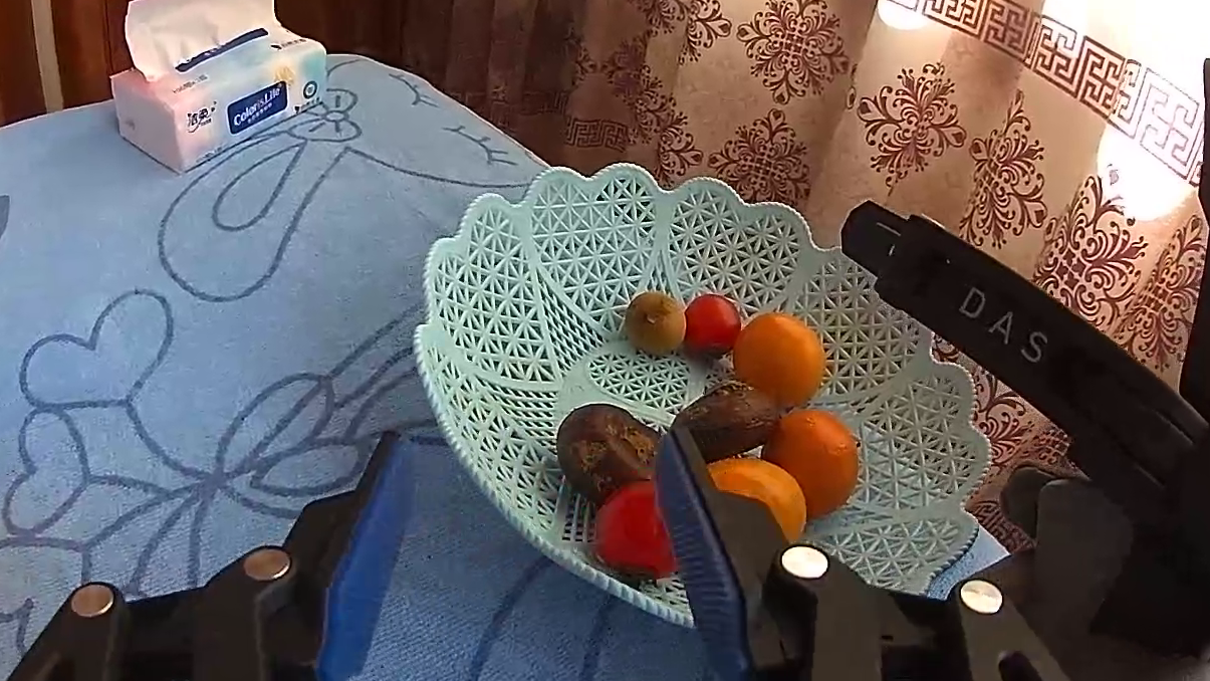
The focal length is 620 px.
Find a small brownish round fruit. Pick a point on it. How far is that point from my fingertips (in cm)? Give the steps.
Where the fingertips would meet: at (534, 446), depth ≈ 13.1 cm
Small brownish round fruit: at (655, 322), depth ≈ 25.4 cm
Forward = object depth - fingertip depth = 25.4 - 13.1 = 12.3 cm
Right of the fingertips ≈ 5.0 cm
Down from the fingertips ≈ -1.9 cm
Distance = sqrt(forward^2 + right^2 + down^2) = sqrt(12.3^2 + 5.0^2 + (-1.9)^2) = 13.4 cm
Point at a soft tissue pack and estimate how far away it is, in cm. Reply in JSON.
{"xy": [221, 96], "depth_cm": 32.5}
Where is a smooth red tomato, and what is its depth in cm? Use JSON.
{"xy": [633, 530], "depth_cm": 15.8}
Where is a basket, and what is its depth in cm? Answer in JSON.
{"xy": [542, 267], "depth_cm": 26.0}
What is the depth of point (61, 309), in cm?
22.2
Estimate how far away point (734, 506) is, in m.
0.089
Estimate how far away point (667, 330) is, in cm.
25.5
